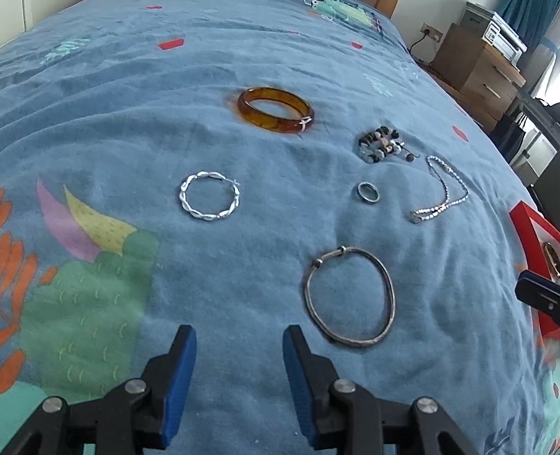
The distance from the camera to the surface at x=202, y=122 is 220 mm.
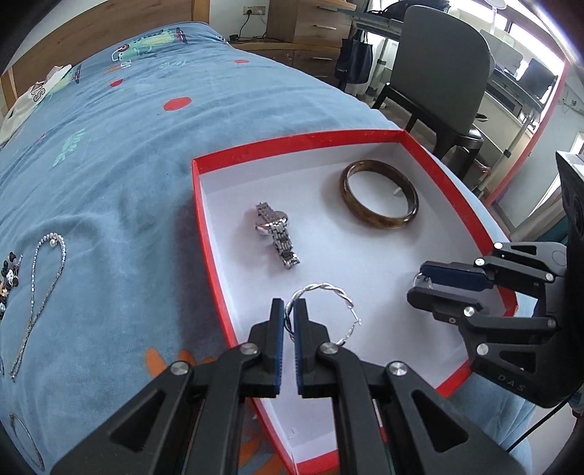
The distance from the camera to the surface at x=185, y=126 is 214 mm.
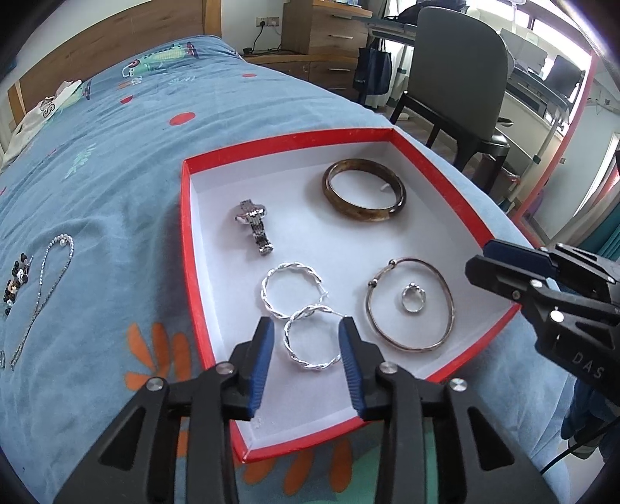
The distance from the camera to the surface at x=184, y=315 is 130 mm.
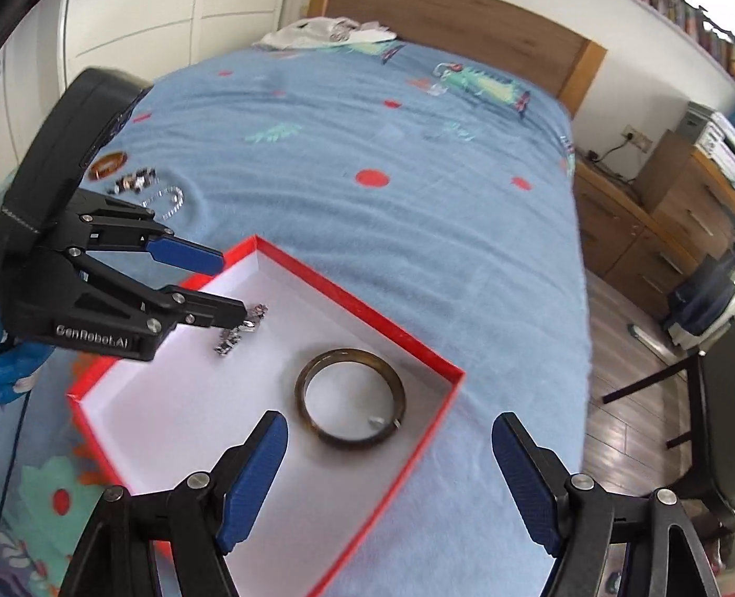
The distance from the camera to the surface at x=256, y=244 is 264 mm.
